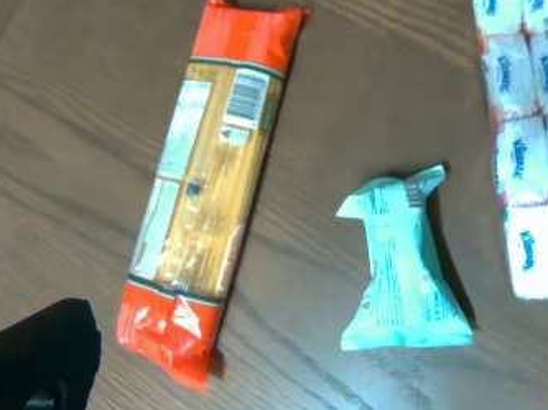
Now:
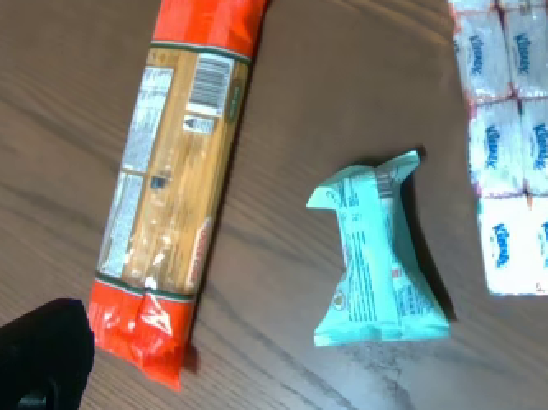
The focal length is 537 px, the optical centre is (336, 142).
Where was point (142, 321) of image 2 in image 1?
[172, 323]
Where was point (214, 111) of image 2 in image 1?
[250, 123]
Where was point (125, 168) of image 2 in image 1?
[162, 175]
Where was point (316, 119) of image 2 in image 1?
[346, 134]
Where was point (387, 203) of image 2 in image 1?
[416, 212]
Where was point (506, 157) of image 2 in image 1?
[532, 168]
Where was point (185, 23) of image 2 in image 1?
[224, 41]
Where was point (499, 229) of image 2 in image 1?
[525, 236]
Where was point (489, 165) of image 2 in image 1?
[516, 175]
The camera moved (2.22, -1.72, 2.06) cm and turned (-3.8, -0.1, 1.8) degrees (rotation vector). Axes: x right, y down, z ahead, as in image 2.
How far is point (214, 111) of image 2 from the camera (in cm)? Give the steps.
In image 1: (250, 123)
Lens distortion: small
With the camera's turn undone = (250, 123) rotated by (3.8, 0.1, -1.8) degrees = (249, 90)
Shift in x = 249 - 214 = 35 px
Pixels from centre = 249 - 336 = -87 px
Depth = (focal length · move right - pixels from centre · move ahead) / shift = (537 · 2.22 - (-87) · 2.06) / 35 = (1192.14 - (-179.22)) / 35 = 1371.36 / 35 = 39.2 cm
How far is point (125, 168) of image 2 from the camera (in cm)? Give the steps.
In image 1: (162, 175)
Lens distortion: small
With the camera's turn undone = (162, 175) rotated by (3.8, 0.1, -1.8) degrees = (164, 145)
Shift in x = 164 - 125 = 39 px
Pixels from centre = 164 - 336 = -172 px
Depth = (focal length · move right - pixels from centre · move ahead) / shift = (537 · 2.22 - (-172) · 2.06) / 39 = (1192.14 - (-354.32)) / 39 = 1546.46 / 39 = 39.7 cm
